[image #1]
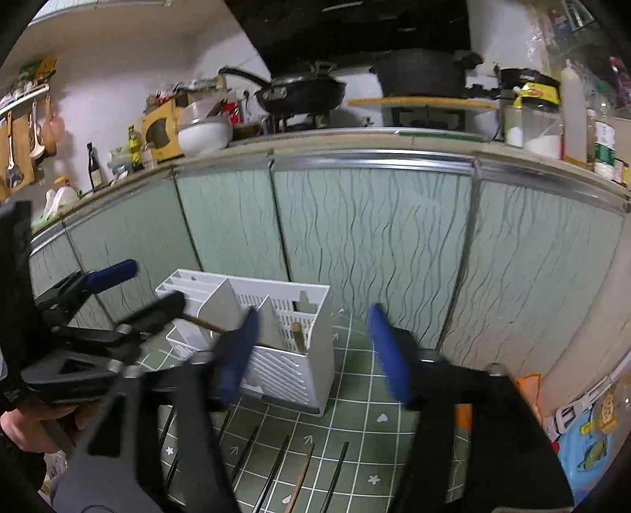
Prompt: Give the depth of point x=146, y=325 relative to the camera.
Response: Looks like 10.9 cm.

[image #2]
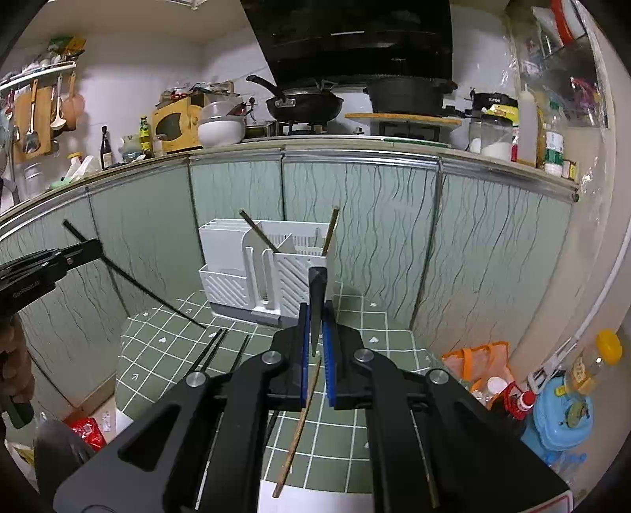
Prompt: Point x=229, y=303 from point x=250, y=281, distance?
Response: roughly 7.3 cm

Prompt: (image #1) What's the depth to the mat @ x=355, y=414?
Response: Estimated at 29.0 cm.

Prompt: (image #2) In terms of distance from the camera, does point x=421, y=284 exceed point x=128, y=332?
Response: yes

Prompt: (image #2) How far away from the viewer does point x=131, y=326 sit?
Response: 40.3 cm or so.

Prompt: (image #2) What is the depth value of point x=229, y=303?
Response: Roughly 42.8 cm.

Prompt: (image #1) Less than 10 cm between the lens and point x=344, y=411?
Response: no

